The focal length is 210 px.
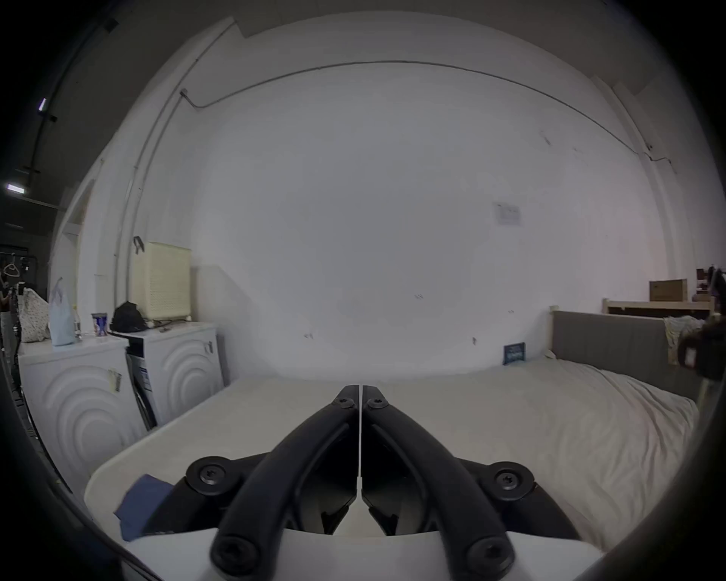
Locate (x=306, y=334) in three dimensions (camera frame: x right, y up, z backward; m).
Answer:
(-0.338, -0.251, -1.226)

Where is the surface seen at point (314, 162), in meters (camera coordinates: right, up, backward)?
(-0.325, 0.866, -1.249)

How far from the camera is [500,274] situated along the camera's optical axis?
1.165m

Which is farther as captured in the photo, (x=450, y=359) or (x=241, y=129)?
(x=241, y=129)

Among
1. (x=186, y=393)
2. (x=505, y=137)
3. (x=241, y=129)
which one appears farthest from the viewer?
(x=241, y=129)

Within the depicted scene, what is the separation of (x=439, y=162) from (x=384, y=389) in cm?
141.1

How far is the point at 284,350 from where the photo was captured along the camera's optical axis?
1.232m

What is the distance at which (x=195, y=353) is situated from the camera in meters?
0.917

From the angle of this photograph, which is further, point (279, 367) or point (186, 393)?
point (279, 367)

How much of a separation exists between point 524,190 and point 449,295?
39.48 inches

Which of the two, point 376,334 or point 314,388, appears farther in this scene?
point 376,334

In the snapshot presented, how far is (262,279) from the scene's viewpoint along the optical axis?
4.115 feet

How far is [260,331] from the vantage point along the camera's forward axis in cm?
124.7

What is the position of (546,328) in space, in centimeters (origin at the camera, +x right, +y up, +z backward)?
(125.0, -24.8, -110.6)

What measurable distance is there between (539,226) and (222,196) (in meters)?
2.326

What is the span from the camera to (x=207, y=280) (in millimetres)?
1287

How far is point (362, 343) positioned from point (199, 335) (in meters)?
0.949

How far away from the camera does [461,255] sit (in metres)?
1.183

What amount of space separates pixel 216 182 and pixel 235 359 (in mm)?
1361

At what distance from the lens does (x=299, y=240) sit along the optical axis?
1243mm

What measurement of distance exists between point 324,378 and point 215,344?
2.366 feet

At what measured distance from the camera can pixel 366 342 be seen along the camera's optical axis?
47.35 inches

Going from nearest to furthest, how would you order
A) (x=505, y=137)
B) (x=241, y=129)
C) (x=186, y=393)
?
(x=186, y=393) < (x=505, y=137) < (x=241, y=129)
